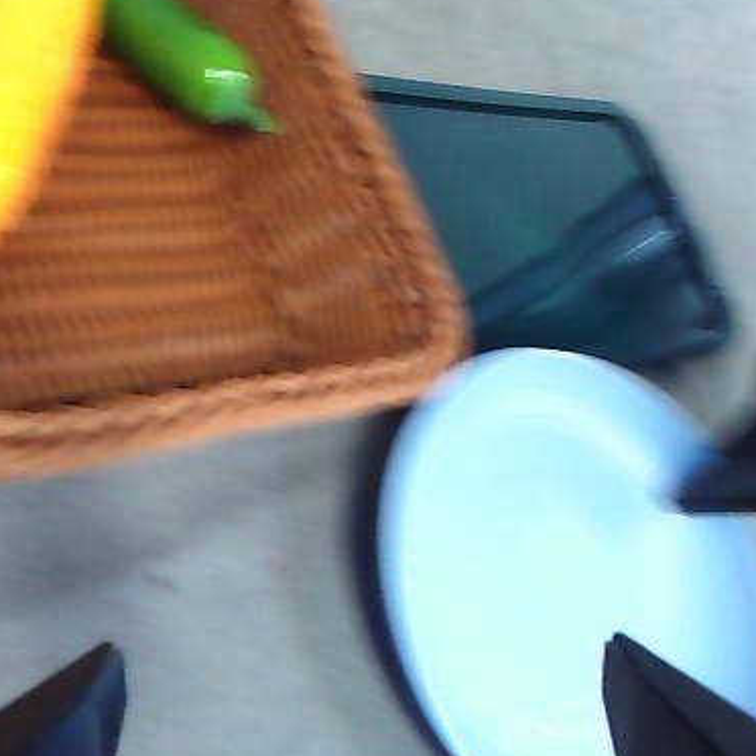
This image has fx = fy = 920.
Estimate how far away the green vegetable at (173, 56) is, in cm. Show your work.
Physical span ≈ 3.3 cm
Opposite edges: (150, 86), (205, 18)
Span in pixels = √((205 - 150)² + (86 - 18)²) = 87 px
Depth = focal length × physical span / span in pixels = 920 × 3.3 / 87 = 34.9 cm
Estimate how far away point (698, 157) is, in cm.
60.5
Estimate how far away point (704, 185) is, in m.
0.594
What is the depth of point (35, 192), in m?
0.321
